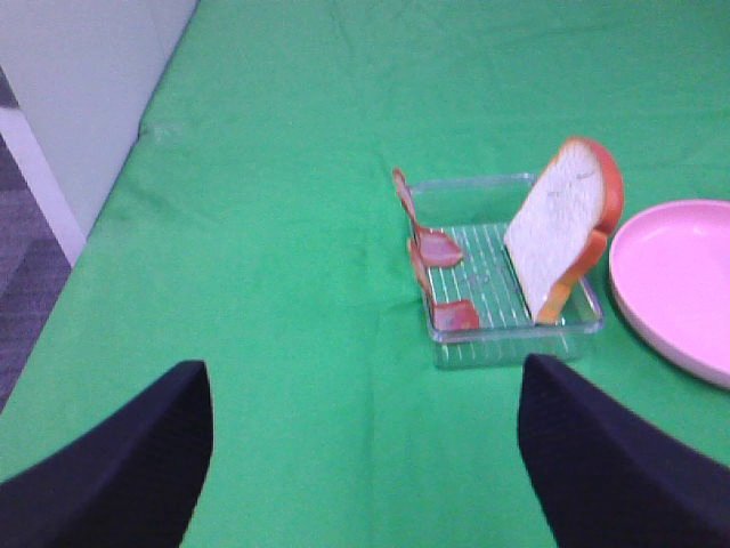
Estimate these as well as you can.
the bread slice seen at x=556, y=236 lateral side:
right
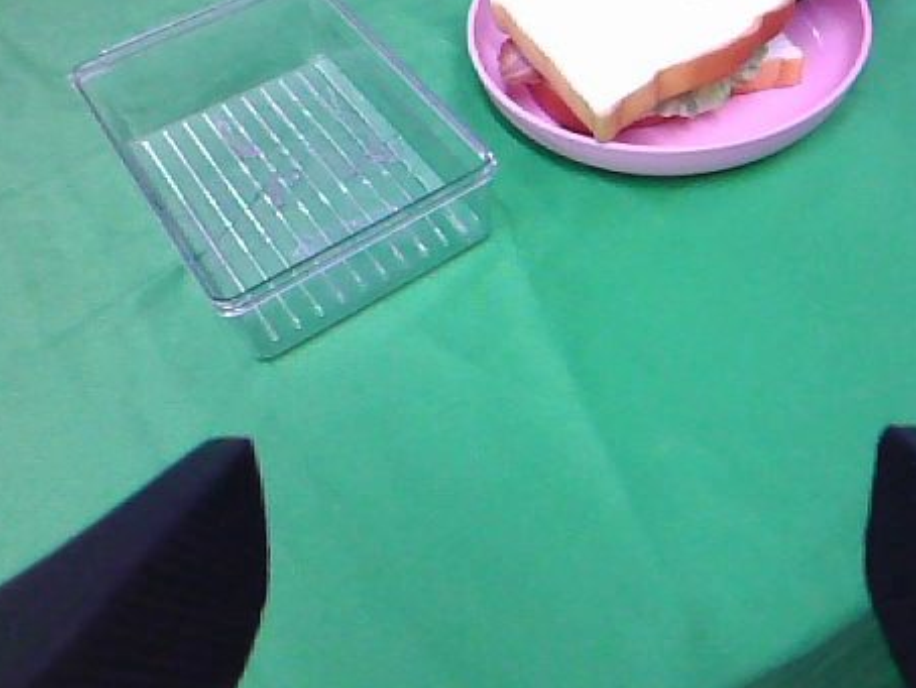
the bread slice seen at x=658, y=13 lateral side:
right
